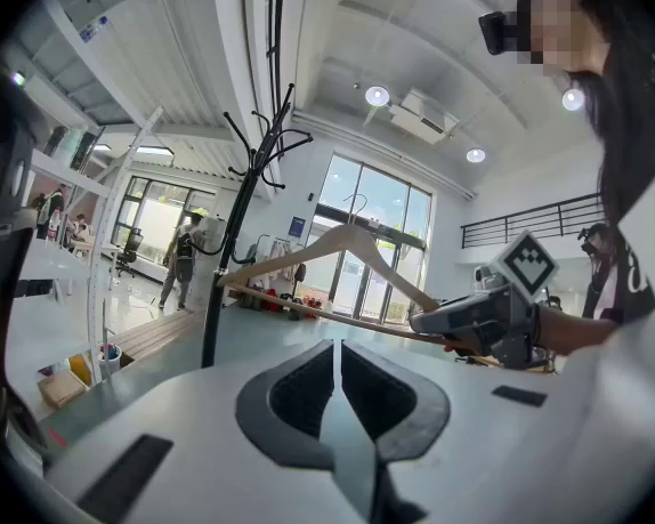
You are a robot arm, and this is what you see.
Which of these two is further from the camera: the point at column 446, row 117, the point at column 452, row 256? Probably the point at column 452, row 256.
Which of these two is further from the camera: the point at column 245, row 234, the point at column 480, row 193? Probably the point at column 480, row 193.
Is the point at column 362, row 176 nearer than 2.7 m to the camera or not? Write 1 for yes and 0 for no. 0
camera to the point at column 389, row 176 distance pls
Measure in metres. It's 4.62 m away.
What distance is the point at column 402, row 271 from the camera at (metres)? It's roughly 4.69 m from the lens.
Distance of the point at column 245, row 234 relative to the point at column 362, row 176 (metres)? Straight line: 3.42 m.
